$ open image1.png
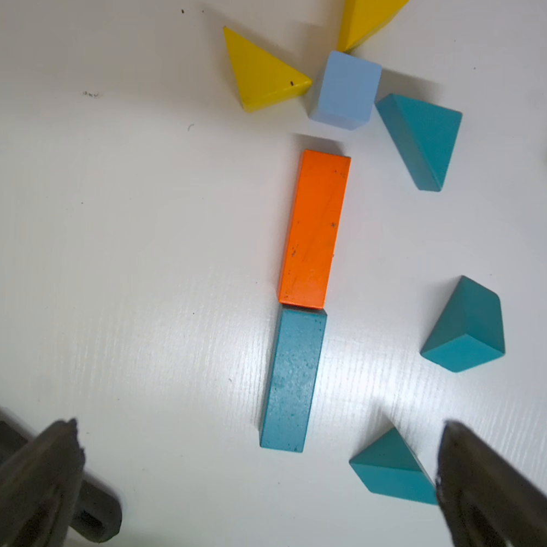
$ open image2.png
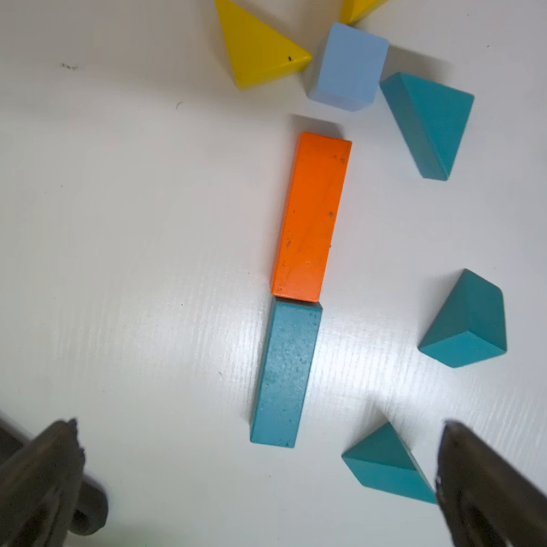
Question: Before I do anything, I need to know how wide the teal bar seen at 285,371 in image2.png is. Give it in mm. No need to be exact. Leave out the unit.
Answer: 29

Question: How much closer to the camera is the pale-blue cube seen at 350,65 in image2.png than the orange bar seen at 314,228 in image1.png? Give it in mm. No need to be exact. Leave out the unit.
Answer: 43

